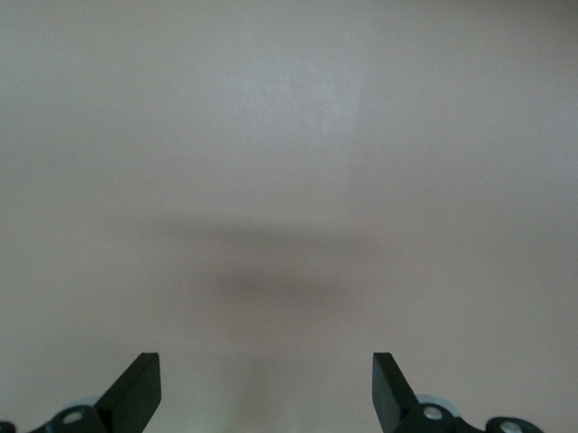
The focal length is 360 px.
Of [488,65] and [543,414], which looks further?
[543,414]

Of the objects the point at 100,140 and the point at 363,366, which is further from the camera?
the point at 363,366

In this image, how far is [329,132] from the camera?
1.850 ft

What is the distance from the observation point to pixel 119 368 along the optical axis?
629 millimetres

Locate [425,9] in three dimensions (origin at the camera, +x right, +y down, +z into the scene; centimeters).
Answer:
(20.1, -30.5, 53.2)

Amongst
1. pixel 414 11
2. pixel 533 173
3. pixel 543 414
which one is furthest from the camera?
pixel 543 414

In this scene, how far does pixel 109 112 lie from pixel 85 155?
80mm

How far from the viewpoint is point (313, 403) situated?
2.122 ft

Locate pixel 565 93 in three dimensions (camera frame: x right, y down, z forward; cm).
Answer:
(42.6, -19.0, 55.4)

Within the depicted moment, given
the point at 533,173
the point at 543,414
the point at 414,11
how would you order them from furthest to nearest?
the point at 543,414, the point at 533,173, the point at 414,11

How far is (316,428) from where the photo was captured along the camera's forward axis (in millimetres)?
657

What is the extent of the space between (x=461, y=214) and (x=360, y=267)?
0.614ft

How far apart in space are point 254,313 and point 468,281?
1.205 ft

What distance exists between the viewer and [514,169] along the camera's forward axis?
57.5 centimetres

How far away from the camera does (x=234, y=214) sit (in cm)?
58.5

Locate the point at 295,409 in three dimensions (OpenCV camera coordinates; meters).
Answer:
(0.013, 0.351, 0.649)

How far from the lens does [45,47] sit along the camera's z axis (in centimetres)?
53.5

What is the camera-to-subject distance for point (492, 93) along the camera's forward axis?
0.554m

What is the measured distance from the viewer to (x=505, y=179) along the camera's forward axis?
1.897 feet

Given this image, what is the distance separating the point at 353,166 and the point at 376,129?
0.065 m

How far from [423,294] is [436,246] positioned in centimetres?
8.7

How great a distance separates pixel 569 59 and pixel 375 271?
437 millimetres
